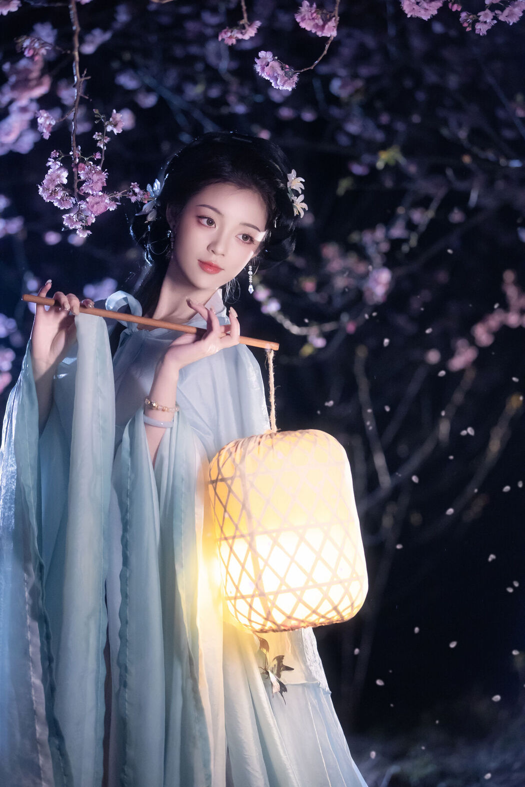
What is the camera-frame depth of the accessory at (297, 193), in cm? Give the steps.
Edges: (294, 169), (300, 217)
Real size across the line of sight ≈ 7.5 cm
Size in the image = √((300 - 294)² + (217 - 169)²) = 48 px
Focal length ≈ 1970 px
Depth = focal length · real size / size in the image = 1970 · 7.5 / 48 = 307.8 cm
